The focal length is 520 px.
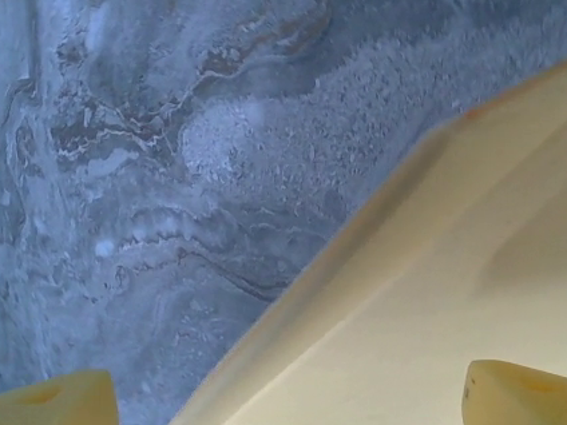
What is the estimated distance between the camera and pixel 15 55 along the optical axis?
39.0 centimetres

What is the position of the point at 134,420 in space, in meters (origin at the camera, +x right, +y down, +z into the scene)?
(-0.124, 0.173, 0.440)

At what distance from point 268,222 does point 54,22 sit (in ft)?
0.690

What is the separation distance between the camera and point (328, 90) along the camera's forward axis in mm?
205

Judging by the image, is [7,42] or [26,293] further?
[26,293]

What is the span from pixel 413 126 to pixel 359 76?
28 millimetres

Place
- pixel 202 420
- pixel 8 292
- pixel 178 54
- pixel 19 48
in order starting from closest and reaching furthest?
pixel 202 420, pixel 178 54, pixel 19 48, pixel 8 292

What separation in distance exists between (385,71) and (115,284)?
27.7 centimetres

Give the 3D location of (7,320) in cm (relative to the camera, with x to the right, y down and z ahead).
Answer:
(-32.3, 12.6, 61.2)

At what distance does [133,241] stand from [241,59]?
0.552ft

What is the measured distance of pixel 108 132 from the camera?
331 mm

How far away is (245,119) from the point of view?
0.794 ft

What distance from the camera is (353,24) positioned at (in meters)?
0.189

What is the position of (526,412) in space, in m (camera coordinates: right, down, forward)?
(0.034, 0.028, 0.073)

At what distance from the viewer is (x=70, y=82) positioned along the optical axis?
34.5 centimetres

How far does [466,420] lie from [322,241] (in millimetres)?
139

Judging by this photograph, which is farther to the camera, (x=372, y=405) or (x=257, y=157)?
(x=257, y=157)

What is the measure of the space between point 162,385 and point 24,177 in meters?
0.217

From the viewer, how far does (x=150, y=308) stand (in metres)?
0.362

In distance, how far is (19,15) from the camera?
367 mm

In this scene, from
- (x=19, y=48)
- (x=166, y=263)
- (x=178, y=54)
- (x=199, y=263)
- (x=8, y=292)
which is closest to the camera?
(x=178, y=54)

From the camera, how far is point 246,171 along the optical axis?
0.253 m

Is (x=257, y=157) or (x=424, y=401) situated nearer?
(x=424, y=401)
